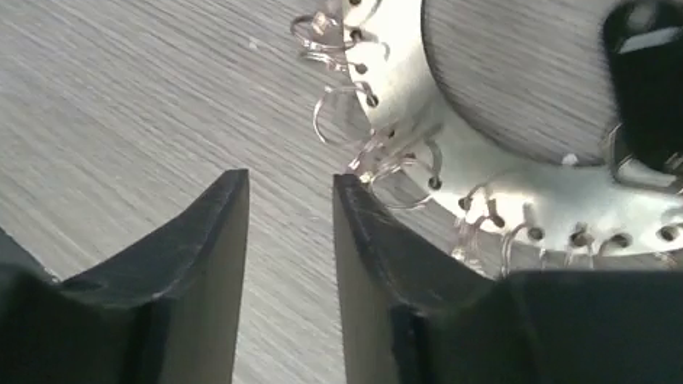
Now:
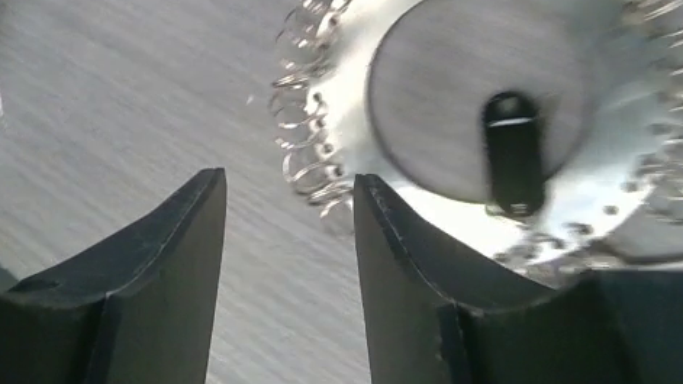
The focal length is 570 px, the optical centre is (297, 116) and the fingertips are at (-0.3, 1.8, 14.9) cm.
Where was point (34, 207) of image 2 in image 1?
[31, 172]
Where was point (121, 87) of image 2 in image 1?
[108, 33]
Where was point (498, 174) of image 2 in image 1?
[632, 118]
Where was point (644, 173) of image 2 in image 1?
out of view
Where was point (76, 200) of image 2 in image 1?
[72, 164]
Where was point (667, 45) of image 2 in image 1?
out of view
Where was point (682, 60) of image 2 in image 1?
out of view
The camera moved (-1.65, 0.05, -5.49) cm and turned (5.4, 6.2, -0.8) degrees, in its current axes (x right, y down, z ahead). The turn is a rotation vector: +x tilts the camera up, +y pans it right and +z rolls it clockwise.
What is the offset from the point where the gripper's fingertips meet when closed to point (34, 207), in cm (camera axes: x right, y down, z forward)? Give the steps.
In image 1: (31, 172)
Lens distortion: small
With the camera's turn undone = (31, 172) rotated by (-5.4, -6.2, 0.8) degrees = (-54, 228)
Shift in x = -54 - 34 = -88 px
Pixels from centre = -54 - 297 = -351 px
Depth = (focal length * move right - pixels from centre * move ahead) / shift = (570 * (-1.65) - (-351) * (-5.49)) / (-88) = (-940.5 - 1926.99) / (-88) = -2867.49 / (-88) = 32.6 cm
Right of the camera ~ -15.2 cm
Down from the camera ~ 5.3 cm
From the fingertips = (right, down, depth) - fingertips = (-15.2, 5.3, 32.6) - (-0.3, 1.8, 14.9) = (-14.9, 3.5, 17.7) cm
Is that point where the fingertips would close? no
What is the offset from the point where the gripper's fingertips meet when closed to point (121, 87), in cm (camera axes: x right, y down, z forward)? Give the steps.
In image 1: (108, 33)
Lens distortion: small
With the camera's turn undone = (108, 33) rotated by (-5.4, -6.2, 0.8) degrees = (40, 82)
Shift in x = 40 - 121 = -81 px
Pixels from centre = 40 - 297 = -257 px
Depth = (focal length * move right - pixels from centre * move ahead) / shift = (570 * (-1.65) - (-257) * (-5.49)) / (-81) = (-940.5 - 1410.93) / (-81) = -2351.43 / (-81) = 29.0 cm
Right of the camera = (x - centre x) * depth / focal length = (121 - 297) * 29.0 / 570 = -9.0 cm
Down from the camera = (y - centre y) * depth / focal length = (87 - 116) * 29.0 / 570 = -1.5 cm
From the fingertips = (right, down, depth) - fingertips = (-9.0, -1.5, 29.0) - (-0.3, 1.8, 14.9) = (-8.7, -3.3, 14.1) cm
Is that point where the fingertips would close? no
